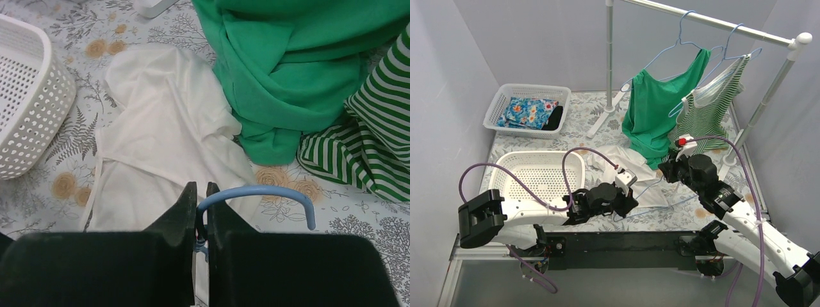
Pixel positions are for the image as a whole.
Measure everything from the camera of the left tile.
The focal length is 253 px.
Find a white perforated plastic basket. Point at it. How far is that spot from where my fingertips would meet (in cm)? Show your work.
Where the fingertips would meet: at (203, 188), depth ≈ 14.9 cm
White perforated plastic basket: at (25, 84), depth ≈ 43.6 cm
Ahead = object depth − fingertip depth = 43.6 − 14.9 = 28.7 cm
Right of the fingertips ≈ -31.3 cm
Down from the fingertips ≈ -14.6 cm
Straight-line distance = √(ahead² + right² + down²) = √(28.7² + (-31.3)² + (-14.6)²) = 44.9 cm
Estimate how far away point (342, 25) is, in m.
0.23
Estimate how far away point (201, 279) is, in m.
0.28
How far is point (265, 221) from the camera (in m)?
0.29
